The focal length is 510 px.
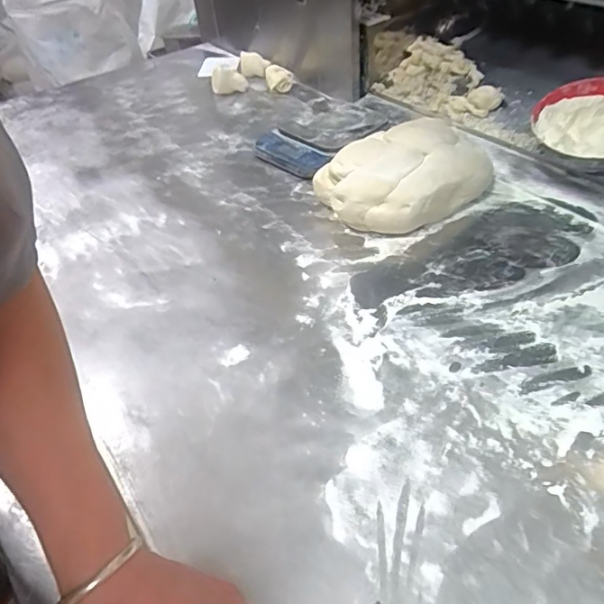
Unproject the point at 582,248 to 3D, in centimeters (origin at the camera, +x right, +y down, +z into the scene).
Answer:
(34.5, -6.6, 63.0)

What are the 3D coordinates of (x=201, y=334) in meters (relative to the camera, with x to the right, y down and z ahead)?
(-0.111, 0.035, 0.569)

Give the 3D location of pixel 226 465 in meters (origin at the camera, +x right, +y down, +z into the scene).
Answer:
(-0.068, 0.147, 0.460)

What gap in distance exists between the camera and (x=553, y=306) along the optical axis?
22.00 inches

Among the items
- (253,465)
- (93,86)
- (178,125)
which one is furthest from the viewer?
(93,86)

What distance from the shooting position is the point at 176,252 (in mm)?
684

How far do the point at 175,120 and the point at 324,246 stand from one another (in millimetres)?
524

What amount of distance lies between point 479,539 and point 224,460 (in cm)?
22.2

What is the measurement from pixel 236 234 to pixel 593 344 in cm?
45.0

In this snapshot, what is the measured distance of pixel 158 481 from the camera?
45.2 centimetres

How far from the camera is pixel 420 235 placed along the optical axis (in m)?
0.670

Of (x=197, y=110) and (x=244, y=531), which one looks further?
(x=197, y=110)

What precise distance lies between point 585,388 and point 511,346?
0.076 meters

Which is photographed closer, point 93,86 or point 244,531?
point 244,531

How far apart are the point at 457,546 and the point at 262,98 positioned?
90.6 centimetres

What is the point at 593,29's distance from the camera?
2.498 feet

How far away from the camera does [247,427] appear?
0.486 metres

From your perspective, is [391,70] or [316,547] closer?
[316,547]

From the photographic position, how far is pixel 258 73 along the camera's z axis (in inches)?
45.83

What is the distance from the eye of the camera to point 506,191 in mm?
735

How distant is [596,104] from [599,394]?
0.478 m

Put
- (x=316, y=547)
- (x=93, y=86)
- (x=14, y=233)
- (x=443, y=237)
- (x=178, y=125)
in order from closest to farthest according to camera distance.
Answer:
(x=14, y=233) < (x=316, y=547) < (x=443, y=237) < (x=178, y=125) < (x=93, y=86)

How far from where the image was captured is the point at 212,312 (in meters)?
0.591
